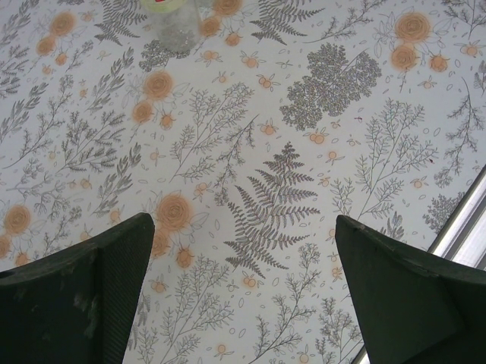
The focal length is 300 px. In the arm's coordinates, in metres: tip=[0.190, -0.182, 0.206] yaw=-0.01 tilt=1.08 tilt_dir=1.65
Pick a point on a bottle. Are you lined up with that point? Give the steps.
Bottle: pixel (175, 18)
Where the gripper would land if lowered vertically: (271, 234)
Error right in the picture ≈ -0.101 m
Error up in the picture ≈ 0.243 m
Picture right, in the arm's axes = (cos(yaw), sin(yaw)) = (cos(-0.01), sin(-0.01)) = (1.000, -0.010)
Picture up, in the arm's axes = (-sin(yaw), cos(yaw)) = (0.010, 1.000)
Move = error right × picture right + error up × picture up = -0.101 × (1.000, -0.010) + 0.243 × (0.010, 1.000) = (-0.099, 0.244) m
Goal = tip + move = (0.190, -0.182) + (-0.099, 0.244) = (0.091, 0.062) m
Length of the move = √((-0.099)² + 0.244²) = 0.263 m
Lined up (within 0.02 m)? 0.263 ≥ 0.02, so no
